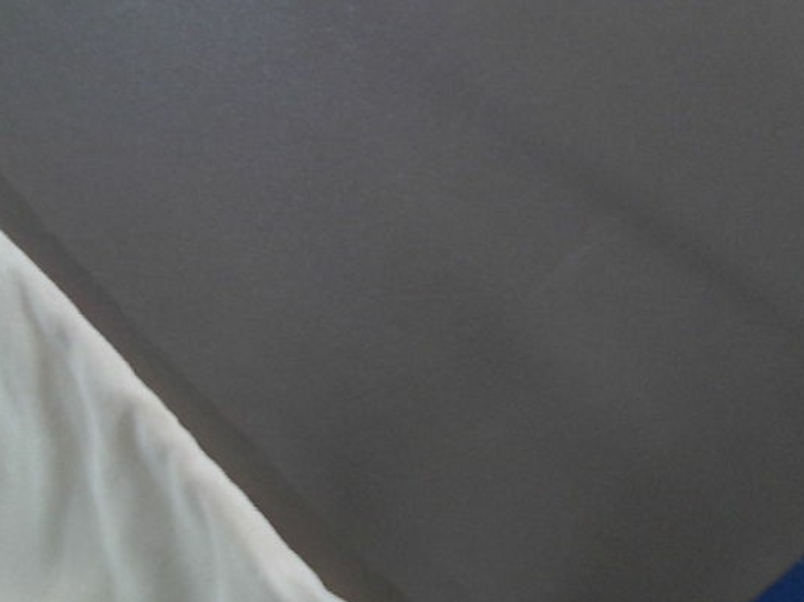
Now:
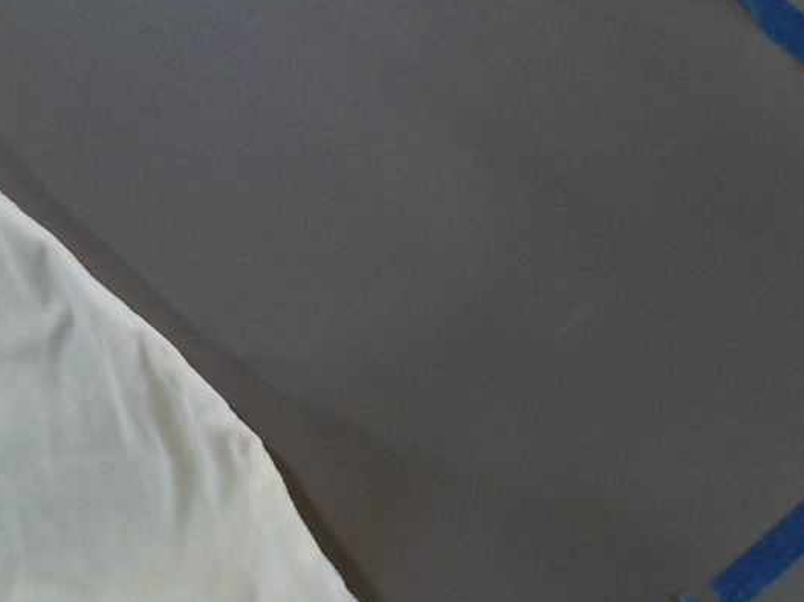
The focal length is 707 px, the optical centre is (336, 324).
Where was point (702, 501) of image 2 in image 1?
[725, 509]
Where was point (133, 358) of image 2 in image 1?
[10, 303]
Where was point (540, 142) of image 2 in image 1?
[532, 49]
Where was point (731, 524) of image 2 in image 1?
[762, 541]
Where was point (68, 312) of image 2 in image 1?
out of view
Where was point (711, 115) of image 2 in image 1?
[745, 22]
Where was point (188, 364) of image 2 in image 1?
[78, 313]
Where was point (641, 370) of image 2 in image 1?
[650, 337]
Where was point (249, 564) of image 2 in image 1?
[138, 574]
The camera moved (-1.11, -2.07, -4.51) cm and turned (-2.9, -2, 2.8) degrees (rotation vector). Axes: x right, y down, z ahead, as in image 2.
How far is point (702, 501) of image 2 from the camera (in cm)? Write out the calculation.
In image 1: (725, 509)
Lens distortion: small
Corrected for the turn = (725, 509) rotated by (2.9, 2, -2.8) degrees = (761, 455)
Disparity in x = 761 − 702 = 59 px
Pixels from centre = 761 − 336 = 425 px
Depth = (focal length × move right − pixels from centre × move ahead) ÷ disparity = (707 × (-1.11) − 425 × (-4.51)) ÷ 59 = (-784.77 − (-1916.75)) ÷ 59 = 1131.98 ÷ 59 = 19.2 cm
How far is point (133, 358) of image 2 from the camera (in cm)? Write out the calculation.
In image 1: (10, 303)
Lens distortion: small
Corrected for the turn = (10, 303) rotated by (2.9, 2, -2.8) degrees = (37, 283)
Disparity in x = 37 − 133 = -96 px
Pixels from centre = 37 − 336 = -299 px
Depth = (focal length × move right − pixels from centre × move ahead) ÷ disparity = (707 × (-1.11) − (-299) × (-4.51)) ÷ (-96) = (-784.77 − 1348.49) ÷ (-96) = -2133.26 ÷ (-96) = 22.2 cm
